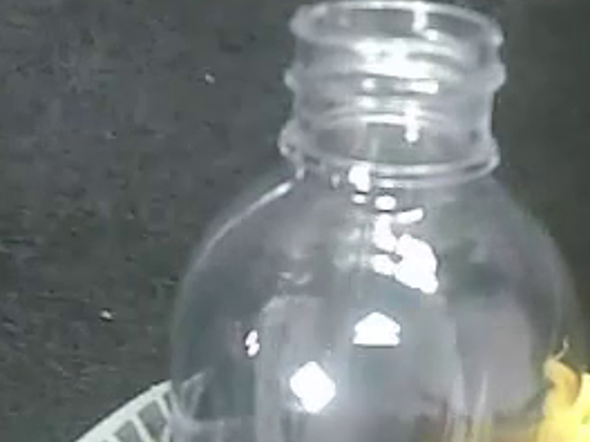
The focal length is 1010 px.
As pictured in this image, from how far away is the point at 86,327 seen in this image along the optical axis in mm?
163

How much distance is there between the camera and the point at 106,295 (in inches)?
6.32

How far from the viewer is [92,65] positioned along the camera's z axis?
15.0 centimetres

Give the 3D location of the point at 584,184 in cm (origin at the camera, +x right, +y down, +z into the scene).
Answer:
(4.2, -0.5, 14.4)

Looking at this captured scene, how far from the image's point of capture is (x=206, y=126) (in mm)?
150

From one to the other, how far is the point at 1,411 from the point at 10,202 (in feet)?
0.119

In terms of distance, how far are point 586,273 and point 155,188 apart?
6.6 centimetres

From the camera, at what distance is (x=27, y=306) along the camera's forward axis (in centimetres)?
16.3

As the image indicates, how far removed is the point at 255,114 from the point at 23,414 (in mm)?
64

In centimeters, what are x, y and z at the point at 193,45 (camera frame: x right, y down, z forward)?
(-1.4, -2.5, 14.7)

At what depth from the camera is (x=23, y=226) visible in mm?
159

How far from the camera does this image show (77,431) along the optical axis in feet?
0.552

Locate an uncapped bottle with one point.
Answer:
(385,275)

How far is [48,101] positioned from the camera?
15.3 centimetres
